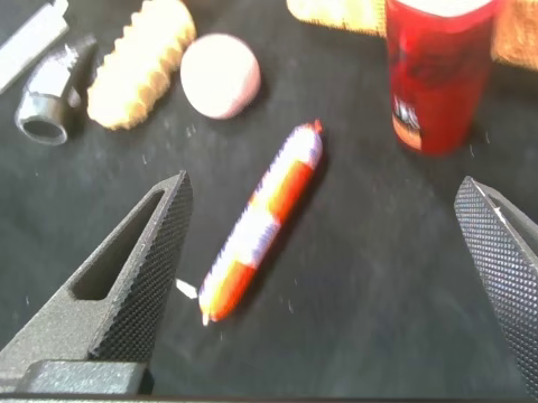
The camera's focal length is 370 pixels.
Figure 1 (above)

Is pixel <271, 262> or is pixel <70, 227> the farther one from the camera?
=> Pixel <70, 227>
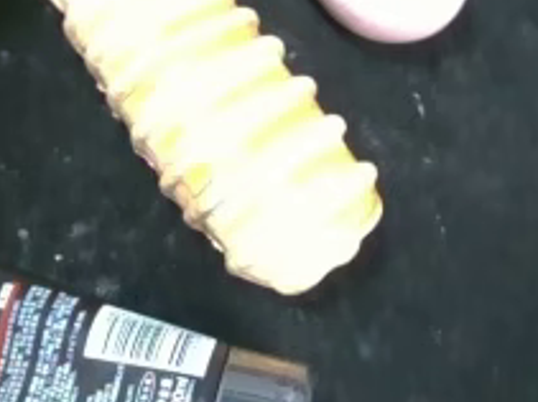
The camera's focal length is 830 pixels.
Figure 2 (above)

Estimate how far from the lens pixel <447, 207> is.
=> 325 millimeters
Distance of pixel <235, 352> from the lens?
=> 238 millimeters
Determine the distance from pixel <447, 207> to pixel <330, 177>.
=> 73 millimeters
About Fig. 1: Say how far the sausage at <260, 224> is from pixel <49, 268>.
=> 234 millimeters
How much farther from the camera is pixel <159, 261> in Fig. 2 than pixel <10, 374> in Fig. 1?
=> 213 millimeters
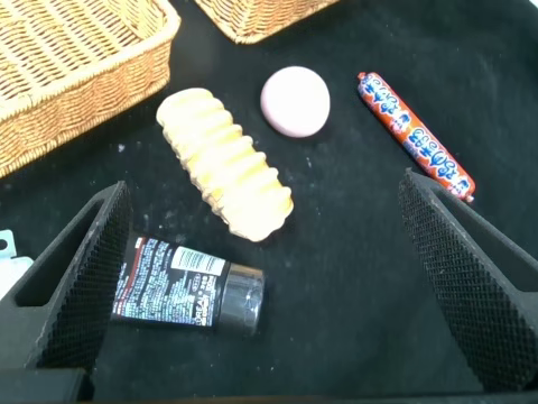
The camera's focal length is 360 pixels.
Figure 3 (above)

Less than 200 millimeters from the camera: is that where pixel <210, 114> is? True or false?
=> False
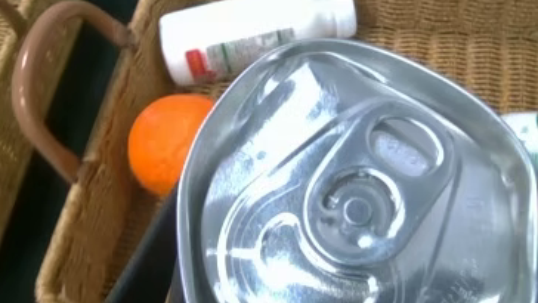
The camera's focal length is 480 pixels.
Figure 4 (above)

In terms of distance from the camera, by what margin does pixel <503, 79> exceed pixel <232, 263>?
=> 302 millimeters
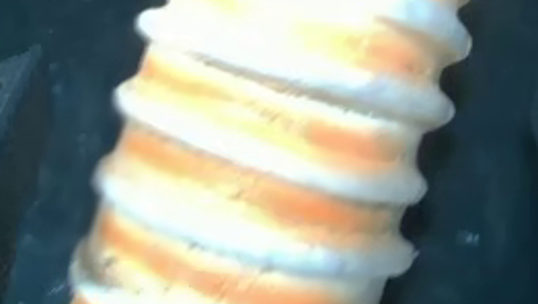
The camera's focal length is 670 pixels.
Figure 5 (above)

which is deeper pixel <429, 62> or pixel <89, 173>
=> Pixel <89, 173>
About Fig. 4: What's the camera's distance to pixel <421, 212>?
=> 87 millimeters
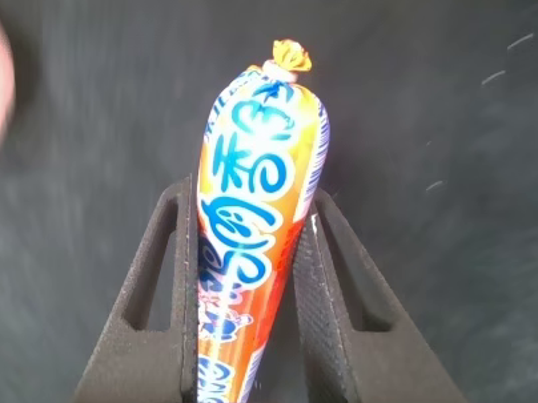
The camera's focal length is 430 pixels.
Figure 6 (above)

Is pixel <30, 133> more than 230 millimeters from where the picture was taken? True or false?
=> False
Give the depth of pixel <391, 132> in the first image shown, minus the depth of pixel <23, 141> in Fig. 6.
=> 106 millimeters
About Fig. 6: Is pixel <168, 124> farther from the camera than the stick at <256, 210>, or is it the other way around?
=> Pixel <168, 124>
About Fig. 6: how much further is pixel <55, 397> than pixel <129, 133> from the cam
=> 51 millimeters
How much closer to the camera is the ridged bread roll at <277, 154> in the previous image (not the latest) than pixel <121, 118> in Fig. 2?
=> 174 millimeters
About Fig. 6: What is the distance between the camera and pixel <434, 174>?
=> 192 millimeters
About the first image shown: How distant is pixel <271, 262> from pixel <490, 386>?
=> 171 millimeters
